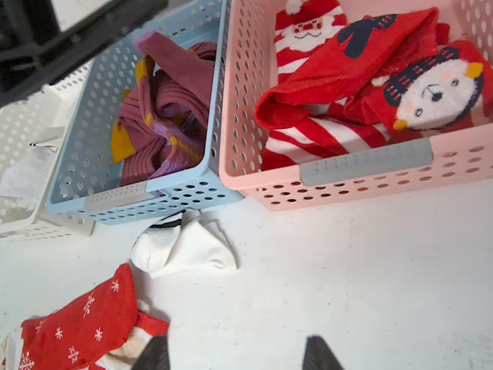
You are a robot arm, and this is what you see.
(1) Suppose a half-photo thumbnail must exclude the red sock located at (59,343). Which half, right or left, should it show?
Solution: right
(2) If the robot was trying to centre the red sock located at (59,343), did its aim overshoot to the left?
Solution: no
